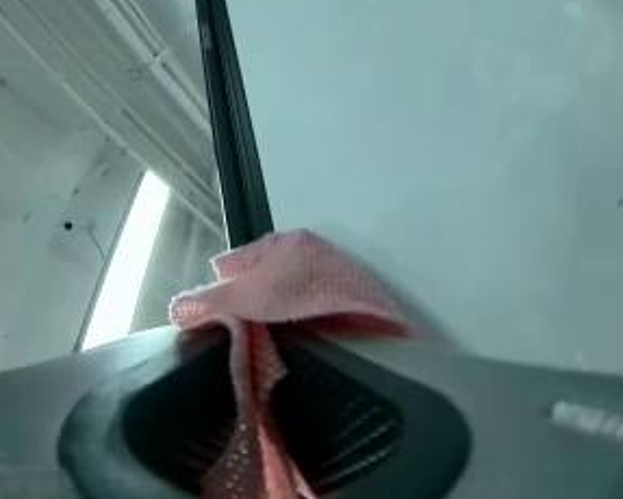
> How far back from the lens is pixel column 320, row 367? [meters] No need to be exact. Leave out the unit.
0.09
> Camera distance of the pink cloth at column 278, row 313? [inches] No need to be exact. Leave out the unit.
4
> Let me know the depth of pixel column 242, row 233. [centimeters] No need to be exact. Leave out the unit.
14
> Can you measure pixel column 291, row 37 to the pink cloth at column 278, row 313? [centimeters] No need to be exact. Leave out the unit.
12
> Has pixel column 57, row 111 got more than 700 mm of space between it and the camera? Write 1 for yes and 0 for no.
1
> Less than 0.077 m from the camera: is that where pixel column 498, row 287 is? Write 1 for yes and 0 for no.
0
